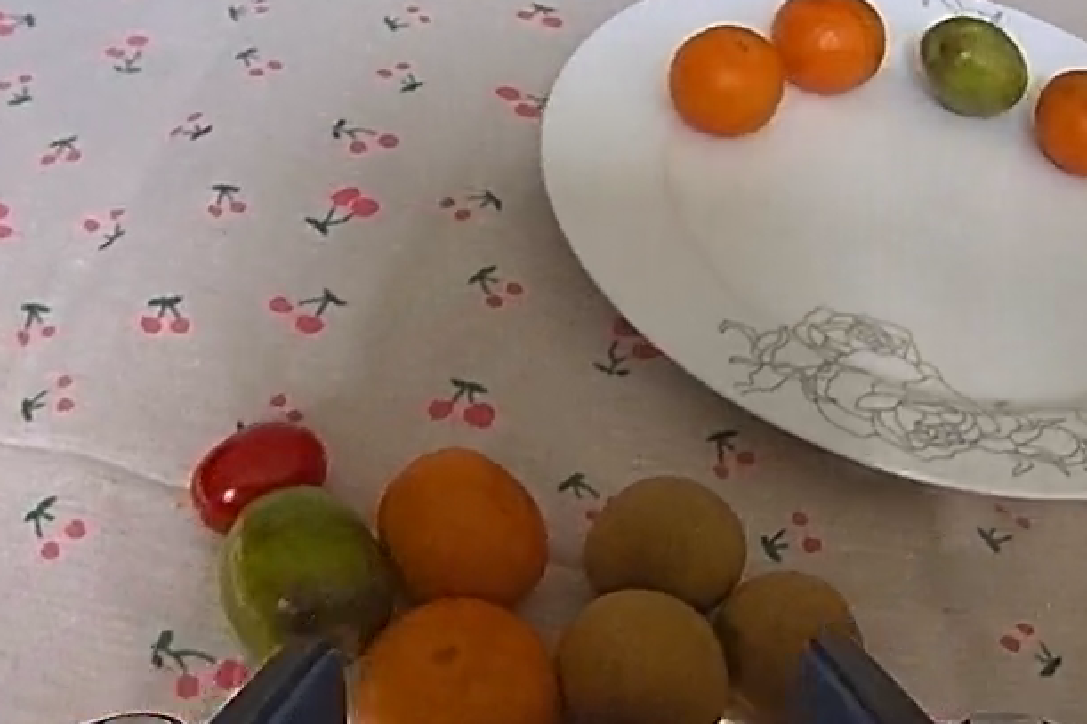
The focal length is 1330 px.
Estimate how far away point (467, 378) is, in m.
0.283
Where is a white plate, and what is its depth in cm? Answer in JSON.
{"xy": [883, 276], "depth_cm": 31.8}
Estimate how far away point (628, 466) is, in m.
0.274
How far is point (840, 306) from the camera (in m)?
0.309
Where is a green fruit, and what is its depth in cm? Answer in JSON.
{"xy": [299, 573], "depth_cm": 21.8}
